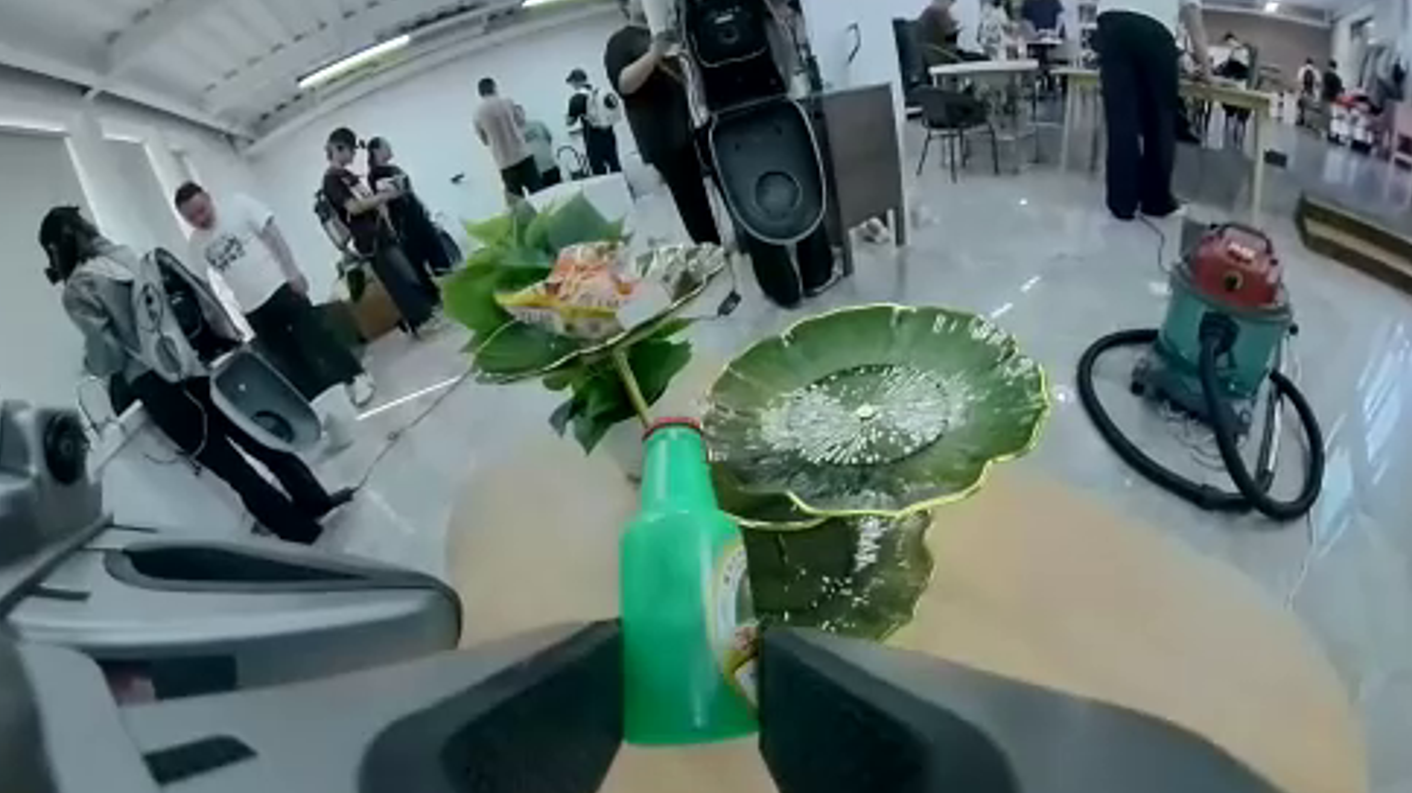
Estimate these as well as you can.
Question: Find the tiered leaf-dish stand. Give the pixel, then the depth in centimetres. If it isn't there, say "absent".
Answer: (879, 418), 26.2 cm

Question: Can you see the green bottle?
Answer: yep

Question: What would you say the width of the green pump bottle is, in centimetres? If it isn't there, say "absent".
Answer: absent

